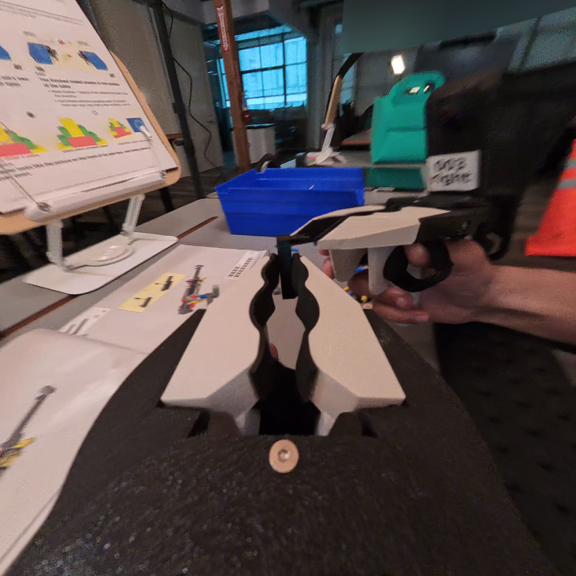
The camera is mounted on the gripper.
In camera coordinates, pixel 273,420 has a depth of 20.0 centimeters.
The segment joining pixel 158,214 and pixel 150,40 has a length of 312.6 centimeters.
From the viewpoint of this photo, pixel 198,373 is 7.1 centimeters away.
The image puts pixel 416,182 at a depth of 83.4 centimeters.
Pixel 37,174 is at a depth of 31.1 centimeters.
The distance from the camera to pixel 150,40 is 378.5 centimeters.
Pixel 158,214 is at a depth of 298.1 centimeters.
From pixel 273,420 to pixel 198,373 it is 15.5 centimeters.
